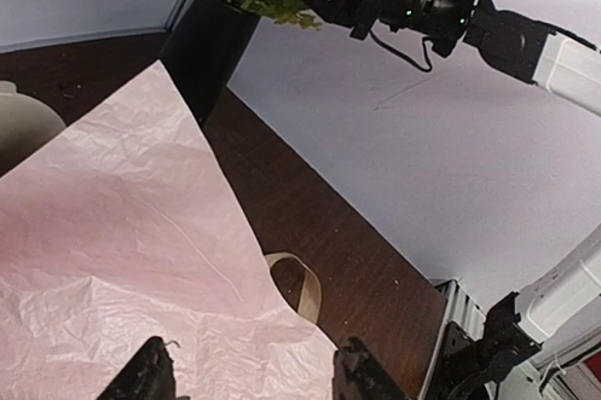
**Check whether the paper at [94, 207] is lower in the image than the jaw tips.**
No

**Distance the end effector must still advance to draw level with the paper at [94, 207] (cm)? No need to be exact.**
15 cm

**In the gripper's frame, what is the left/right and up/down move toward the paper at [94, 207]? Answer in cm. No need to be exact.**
Left: 10 cm and down: 5 cm

